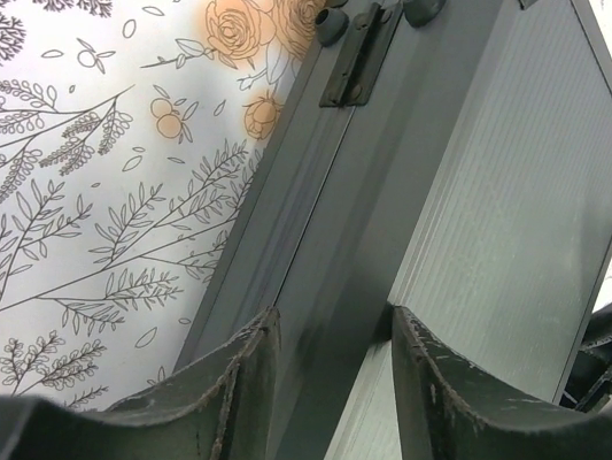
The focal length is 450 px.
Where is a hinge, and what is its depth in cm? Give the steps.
Position in the image: (350, 83)
Opposite edges: (342, 106), (381, 6)
Apparent size = sqrt((381 - 342)^2 + (106 - 6)^2) = 107 px
True size: about 4.2 cm
Distance = focal length * true size / apparent size = 450 * 4.2 / 107 = 17.7 cm
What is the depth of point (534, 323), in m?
0.221
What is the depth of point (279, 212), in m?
0.180
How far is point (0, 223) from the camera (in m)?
0.156
